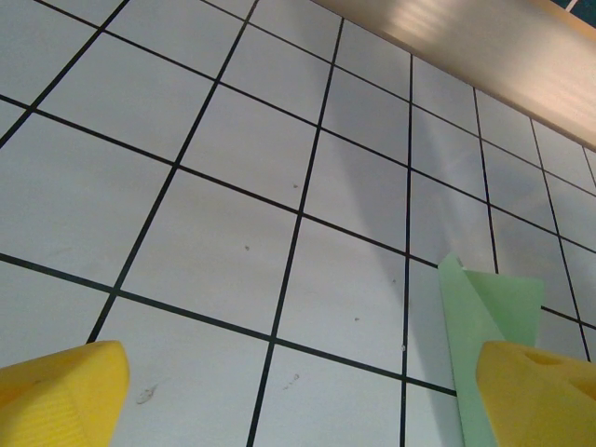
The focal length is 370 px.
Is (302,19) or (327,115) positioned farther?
(302,19)

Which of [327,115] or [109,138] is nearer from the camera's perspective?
[109,138]

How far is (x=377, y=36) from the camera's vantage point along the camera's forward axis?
0.46 m

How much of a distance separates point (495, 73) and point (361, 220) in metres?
0.35

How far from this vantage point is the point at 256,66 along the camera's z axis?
34.9cm

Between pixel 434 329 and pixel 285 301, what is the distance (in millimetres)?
124

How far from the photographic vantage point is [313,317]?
253 mm

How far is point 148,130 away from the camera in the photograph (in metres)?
0.27

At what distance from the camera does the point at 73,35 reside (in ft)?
0.94

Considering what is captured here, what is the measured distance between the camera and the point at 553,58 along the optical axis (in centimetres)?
47.2

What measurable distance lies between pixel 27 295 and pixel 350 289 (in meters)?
0.20

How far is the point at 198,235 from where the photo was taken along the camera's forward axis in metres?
0.25

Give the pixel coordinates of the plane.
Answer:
(489, 306)

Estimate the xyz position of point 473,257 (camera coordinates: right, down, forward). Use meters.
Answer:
(0.164, 0.030, 0.340)

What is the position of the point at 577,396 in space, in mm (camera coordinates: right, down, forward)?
(50, 30, 65)

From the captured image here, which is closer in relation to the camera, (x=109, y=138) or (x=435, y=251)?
(x=109, y=138)

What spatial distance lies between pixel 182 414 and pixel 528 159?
477 millimetres

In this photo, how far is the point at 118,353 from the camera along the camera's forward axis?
9.1 cm
